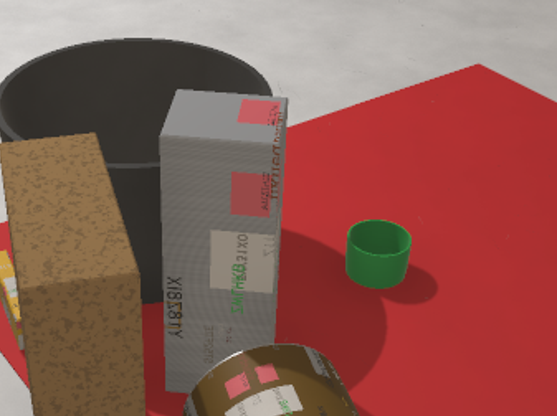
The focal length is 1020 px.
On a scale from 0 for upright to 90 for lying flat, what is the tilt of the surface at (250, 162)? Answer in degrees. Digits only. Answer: 0
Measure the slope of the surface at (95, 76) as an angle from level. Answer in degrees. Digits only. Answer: 80
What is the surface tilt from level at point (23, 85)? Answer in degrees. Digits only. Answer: 82
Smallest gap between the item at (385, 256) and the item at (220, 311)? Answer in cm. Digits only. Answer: 7.4
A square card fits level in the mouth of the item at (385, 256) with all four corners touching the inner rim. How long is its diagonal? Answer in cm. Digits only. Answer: 3.5
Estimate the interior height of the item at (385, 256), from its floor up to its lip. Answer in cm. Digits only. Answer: 1.8
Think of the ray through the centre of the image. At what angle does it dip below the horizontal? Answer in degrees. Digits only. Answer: 33
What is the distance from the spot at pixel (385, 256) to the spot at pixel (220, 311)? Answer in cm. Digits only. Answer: 13.4
